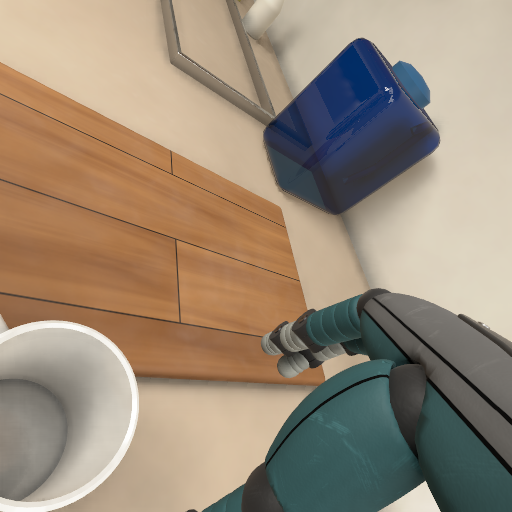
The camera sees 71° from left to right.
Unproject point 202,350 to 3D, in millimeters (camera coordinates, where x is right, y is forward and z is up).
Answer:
(-52, 348, -92)

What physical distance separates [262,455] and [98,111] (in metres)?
0.43

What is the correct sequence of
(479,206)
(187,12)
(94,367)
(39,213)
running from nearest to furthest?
(94,367) < (39,213) < (479,206) < (187,12)

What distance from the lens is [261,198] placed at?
1.902 ft

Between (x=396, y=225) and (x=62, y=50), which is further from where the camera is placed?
(x=396, y=225)

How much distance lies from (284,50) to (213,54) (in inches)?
17.00

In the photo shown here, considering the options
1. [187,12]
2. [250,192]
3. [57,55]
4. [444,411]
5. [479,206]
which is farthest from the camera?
[187,12]

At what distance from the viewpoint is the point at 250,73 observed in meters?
0.90

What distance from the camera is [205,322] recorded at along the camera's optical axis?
1.207ft

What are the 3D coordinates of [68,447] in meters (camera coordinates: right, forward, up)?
(-0.125, 0.238, -0.127)

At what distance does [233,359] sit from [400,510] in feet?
0.89

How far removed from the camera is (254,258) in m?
0.48

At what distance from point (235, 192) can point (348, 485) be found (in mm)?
488

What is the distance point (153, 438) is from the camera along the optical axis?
0.29 metres

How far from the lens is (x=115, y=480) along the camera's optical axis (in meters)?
0.26

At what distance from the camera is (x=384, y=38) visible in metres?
0.86

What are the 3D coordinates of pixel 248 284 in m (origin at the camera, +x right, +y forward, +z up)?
(-0.009, 0.447, -0.036)

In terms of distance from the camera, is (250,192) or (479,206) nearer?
(250,192)

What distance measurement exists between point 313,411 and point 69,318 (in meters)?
0.25

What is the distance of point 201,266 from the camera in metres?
0.41

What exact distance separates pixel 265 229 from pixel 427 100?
357mm

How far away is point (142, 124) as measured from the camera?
0.49m

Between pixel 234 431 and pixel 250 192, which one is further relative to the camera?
pixel 250 192
